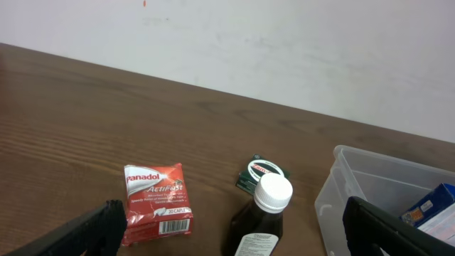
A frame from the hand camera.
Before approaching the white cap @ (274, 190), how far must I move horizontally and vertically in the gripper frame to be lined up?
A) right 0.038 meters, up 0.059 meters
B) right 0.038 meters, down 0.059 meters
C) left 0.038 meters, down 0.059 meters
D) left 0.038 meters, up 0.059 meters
B) right 0.038 meters, down 0.059 meters

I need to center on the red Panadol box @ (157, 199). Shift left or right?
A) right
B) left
B) left

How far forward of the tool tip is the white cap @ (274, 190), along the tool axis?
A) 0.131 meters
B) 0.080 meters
B) 0.080 meters

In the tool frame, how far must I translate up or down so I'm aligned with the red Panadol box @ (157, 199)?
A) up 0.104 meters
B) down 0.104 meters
B) down 0.104 meters

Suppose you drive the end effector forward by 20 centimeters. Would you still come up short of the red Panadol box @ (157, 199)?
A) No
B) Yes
A) No

